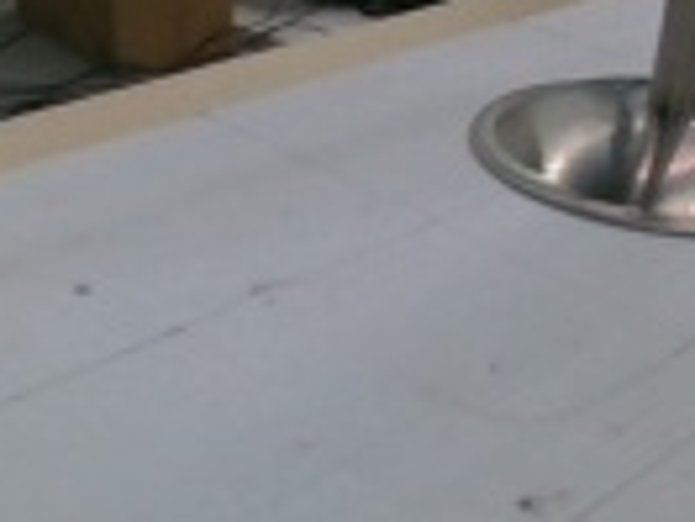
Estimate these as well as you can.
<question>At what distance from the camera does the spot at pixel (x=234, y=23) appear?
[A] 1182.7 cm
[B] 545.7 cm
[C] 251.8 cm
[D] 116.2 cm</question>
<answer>C</answer>
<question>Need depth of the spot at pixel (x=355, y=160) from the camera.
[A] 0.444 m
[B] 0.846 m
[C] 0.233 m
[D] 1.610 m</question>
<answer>A</answer>
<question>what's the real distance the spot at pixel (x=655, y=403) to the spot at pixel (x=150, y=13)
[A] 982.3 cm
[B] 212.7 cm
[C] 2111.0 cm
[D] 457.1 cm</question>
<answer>B</answer>
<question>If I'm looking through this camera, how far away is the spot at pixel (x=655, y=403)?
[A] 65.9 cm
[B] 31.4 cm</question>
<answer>B</answer>
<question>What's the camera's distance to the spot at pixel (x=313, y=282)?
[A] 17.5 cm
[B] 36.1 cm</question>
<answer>B</answer>
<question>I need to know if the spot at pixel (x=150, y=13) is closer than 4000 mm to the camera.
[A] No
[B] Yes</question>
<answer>B</answer>
